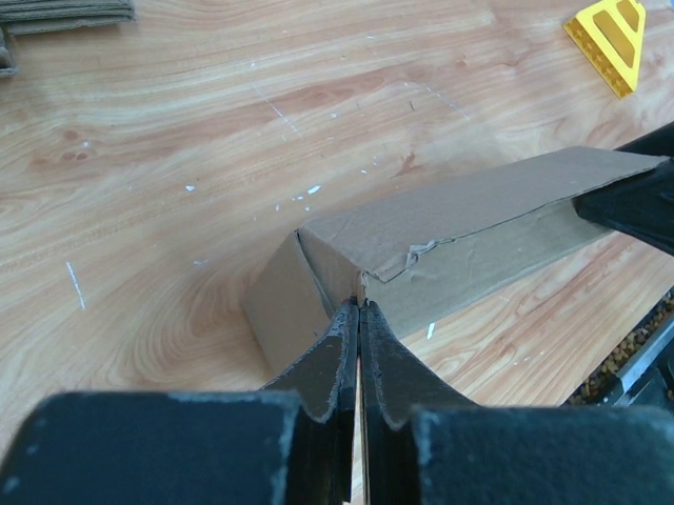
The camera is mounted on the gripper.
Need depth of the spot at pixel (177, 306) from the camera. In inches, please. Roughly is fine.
It's 9 in away.
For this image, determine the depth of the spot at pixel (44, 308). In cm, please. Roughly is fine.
20 cm or so.
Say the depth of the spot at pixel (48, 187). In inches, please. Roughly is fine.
The camera is 9 in from the spot at pixel (48, 187).
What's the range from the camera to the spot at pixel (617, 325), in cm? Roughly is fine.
36 cm, roughly.
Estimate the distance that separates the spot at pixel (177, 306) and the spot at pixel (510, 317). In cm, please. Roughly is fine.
22 cm or so.
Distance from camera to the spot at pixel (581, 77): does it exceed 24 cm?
Yes.
